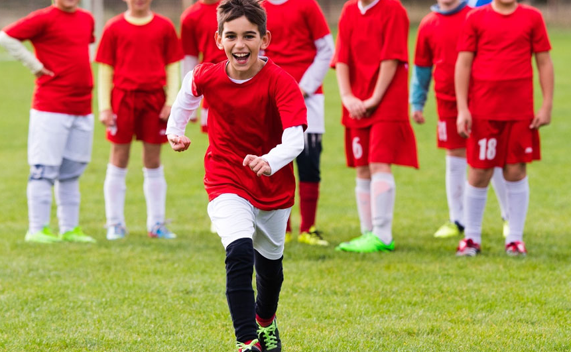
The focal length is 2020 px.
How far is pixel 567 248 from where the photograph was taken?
14.4m

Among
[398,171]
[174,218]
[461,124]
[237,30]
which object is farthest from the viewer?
[398,171]

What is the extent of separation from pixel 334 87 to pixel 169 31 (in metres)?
24.5

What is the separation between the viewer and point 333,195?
1955 cm

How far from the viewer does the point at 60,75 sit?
48.7 ft

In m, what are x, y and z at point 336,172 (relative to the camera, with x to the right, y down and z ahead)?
(0.56, -0.04, 22.19)

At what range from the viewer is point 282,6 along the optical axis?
574 inches

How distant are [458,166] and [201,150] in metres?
9.89

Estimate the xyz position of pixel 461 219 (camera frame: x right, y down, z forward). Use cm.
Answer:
(139, 35, 1594)

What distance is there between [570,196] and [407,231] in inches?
126

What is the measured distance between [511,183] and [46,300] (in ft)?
12.2

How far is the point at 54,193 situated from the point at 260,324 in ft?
36.4

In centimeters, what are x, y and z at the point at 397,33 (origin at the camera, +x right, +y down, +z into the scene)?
(78, -99, 1403)

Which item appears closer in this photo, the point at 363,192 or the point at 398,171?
the point at 363,192

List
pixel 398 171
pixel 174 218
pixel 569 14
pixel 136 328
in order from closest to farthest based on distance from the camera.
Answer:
pixel 136 328 < pixel 174 218 < pixel 398 171 < pixel 569 14

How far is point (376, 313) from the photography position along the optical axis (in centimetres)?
1098

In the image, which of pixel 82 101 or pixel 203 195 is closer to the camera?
pixel 82 101

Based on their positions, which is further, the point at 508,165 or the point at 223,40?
the point at 508,165

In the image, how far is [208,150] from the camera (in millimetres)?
9219

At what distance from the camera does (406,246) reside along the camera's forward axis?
14.8 m

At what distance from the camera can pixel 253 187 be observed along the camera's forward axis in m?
8.91

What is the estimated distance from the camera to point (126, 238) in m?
15.4

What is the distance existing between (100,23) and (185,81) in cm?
4717
